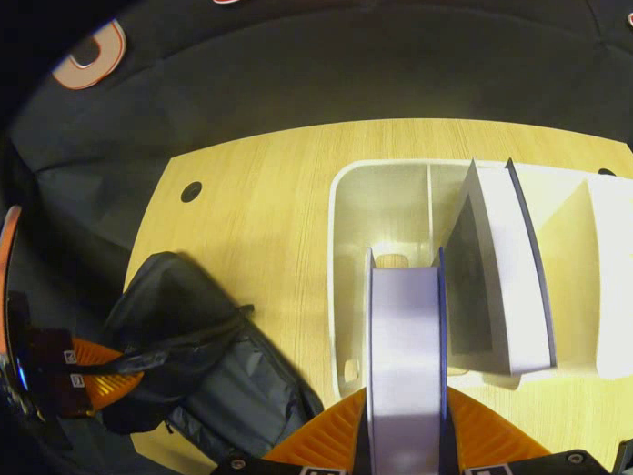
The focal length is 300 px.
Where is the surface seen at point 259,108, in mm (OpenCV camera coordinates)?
(-131, -290, 527)

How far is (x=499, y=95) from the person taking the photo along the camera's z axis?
373mm

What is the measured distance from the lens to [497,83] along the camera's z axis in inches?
13.69

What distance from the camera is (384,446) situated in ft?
0.298

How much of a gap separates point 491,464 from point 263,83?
57.8 centimetres

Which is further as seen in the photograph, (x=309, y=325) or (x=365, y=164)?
(x=309, y=325)

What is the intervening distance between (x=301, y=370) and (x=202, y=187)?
47.5cm

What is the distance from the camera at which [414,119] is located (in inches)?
20.26

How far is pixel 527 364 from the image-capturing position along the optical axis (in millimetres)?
104

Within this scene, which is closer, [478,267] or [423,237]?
[478,267]

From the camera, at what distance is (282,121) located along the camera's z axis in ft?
1.878

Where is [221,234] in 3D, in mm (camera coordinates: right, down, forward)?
(-179, -11, 528)

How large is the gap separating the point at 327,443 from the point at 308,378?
307mm

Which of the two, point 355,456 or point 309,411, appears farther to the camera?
point 309,411

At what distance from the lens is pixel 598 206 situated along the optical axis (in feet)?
0.598

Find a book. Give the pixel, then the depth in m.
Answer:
(406, 377), 0.105 m

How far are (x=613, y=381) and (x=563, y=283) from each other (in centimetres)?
22.7

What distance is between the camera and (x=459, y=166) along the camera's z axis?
0.238m
